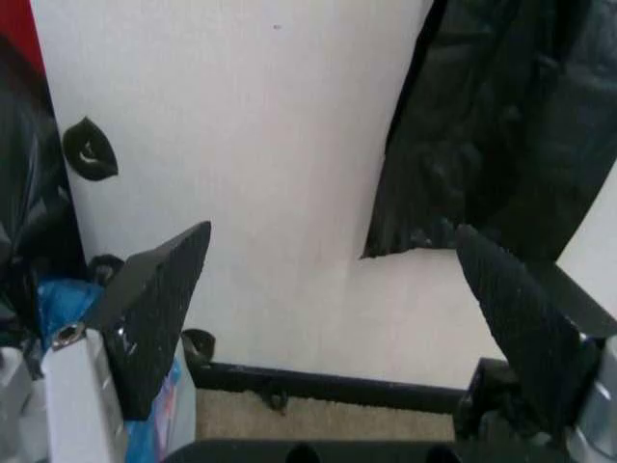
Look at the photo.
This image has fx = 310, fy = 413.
Operator: Between the spot at pixel (506, 341) and the spot at pixel (328, 373), which is at greater depth?
Robot: The spot at pixel (328, 373)
Operator: What's the range from the camera to the spot at pixel (181, 136)? A rough figure will do.
Robot: 0.41 m
Operator: Is the spot at pixel (132, 108) less than 0.17 m out from the lens? True or false?
Robot: False
Operator: What's the distance to the spot at pixel (390, 240) from the camera position? A rough figure will do.
Robot: 0.42 m
